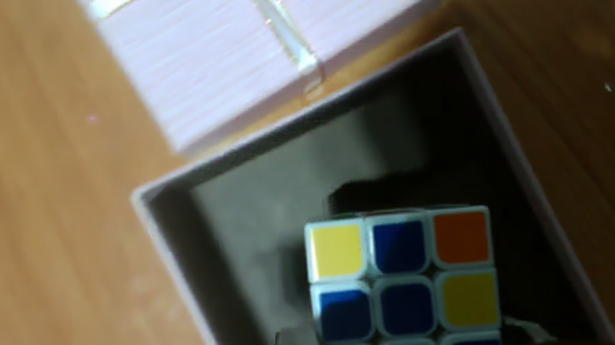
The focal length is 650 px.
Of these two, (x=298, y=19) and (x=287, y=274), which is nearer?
(x=298, y=19)

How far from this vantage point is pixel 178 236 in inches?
11.23

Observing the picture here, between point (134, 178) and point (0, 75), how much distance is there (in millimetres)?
86

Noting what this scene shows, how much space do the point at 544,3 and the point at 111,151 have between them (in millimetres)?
227

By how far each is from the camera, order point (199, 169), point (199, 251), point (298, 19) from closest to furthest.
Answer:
point (199, 169) < point (298, 19) < point (199, 251)

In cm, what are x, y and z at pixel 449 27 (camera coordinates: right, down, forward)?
(7.0, -7.1, 32.5)

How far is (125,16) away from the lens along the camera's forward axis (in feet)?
0.96

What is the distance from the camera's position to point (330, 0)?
29.3 centimetres

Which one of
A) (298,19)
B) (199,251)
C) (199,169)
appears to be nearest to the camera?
(199,169)

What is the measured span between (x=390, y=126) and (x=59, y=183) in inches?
6.69

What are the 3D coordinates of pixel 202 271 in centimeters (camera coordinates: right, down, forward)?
(-4.9, 4.6, 30.0)

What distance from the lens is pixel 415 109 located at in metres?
0.32

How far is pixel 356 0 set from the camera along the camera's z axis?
0.961ft

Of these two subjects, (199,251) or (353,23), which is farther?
(199,251)

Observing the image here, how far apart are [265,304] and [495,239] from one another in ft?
0.39

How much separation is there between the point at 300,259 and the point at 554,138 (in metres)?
0.14

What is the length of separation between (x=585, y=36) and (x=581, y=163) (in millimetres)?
62

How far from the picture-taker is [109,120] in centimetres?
32.8

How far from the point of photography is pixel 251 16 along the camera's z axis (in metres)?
0.29

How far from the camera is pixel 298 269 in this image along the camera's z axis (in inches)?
12.64

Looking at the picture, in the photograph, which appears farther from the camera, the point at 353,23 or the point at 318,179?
the point at 318,179

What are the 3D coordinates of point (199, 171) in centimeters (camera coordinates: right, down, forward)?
(-4.5, -0.1, 26.9)

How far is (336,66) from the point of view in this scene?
314 millimetres
